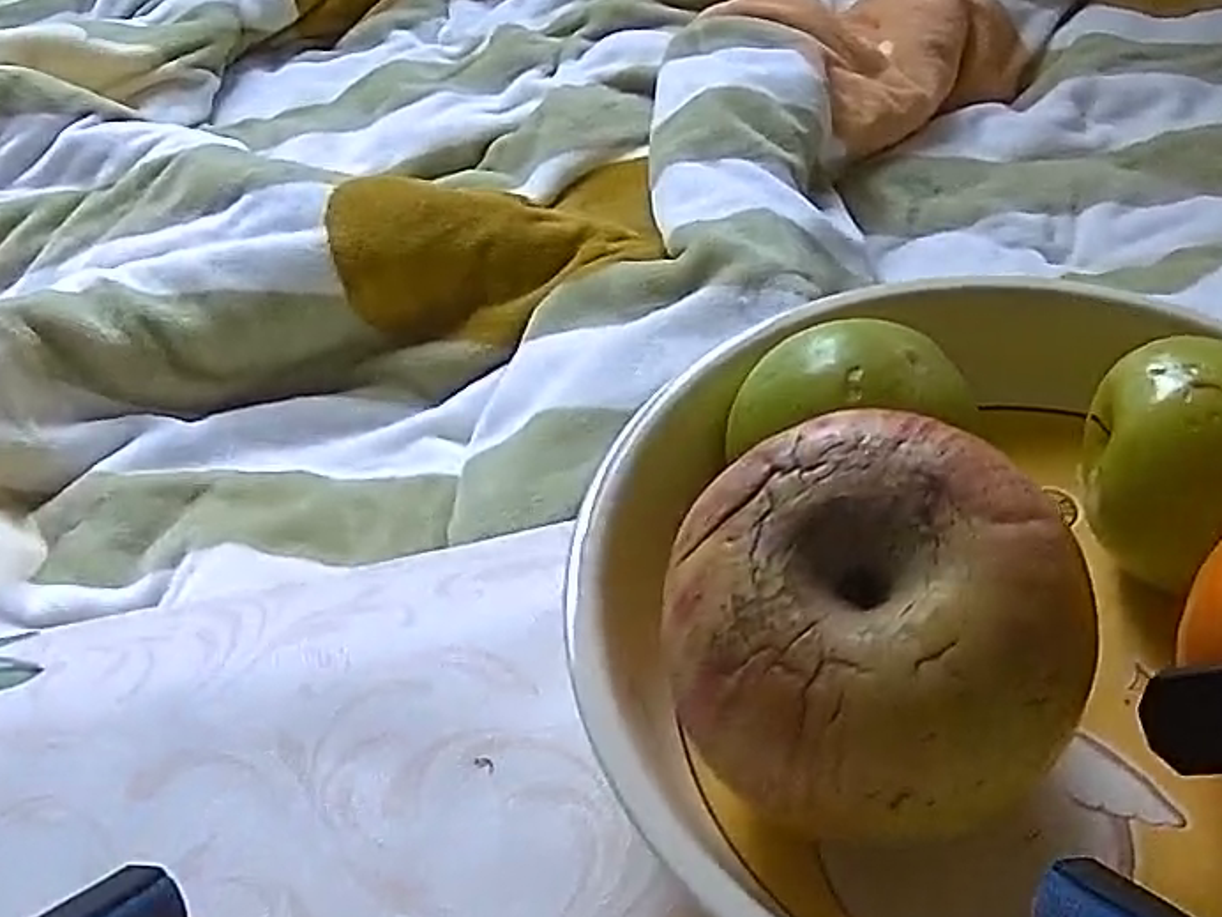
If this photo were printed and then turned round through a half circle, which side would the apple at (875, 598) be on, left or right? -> left
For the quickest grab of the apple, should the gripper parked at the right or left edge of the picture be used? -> right
